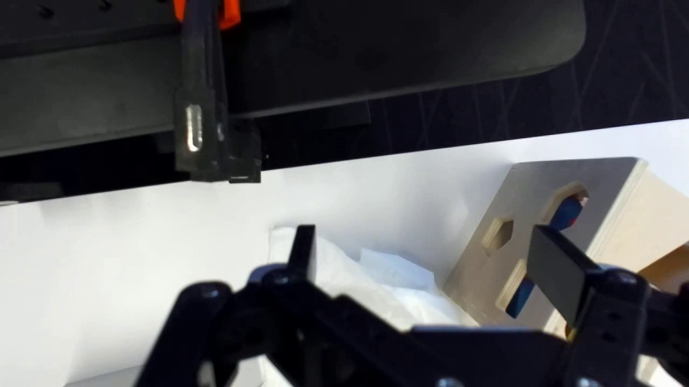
Judging by depth only, is the spot at <592, 202> nearer to the viewer than the spot at <124, 239>?
yes

Tell me how far into the scene the spot at <392, 242> sits, measured from the camera. Use cm. Just the number.
36.2

Does the spot at <498, 81> fall at a range of less than 50 cm from the camera?
no

Hey, which is nearer the camera, the spot at <298, 334> or the spot at <409, 87>?
spot at <298, 334>

What's the as-the-crow-flies distance from the spot at <298, 334> to the spot at <392, 242> in cm? Just the number.
26.9

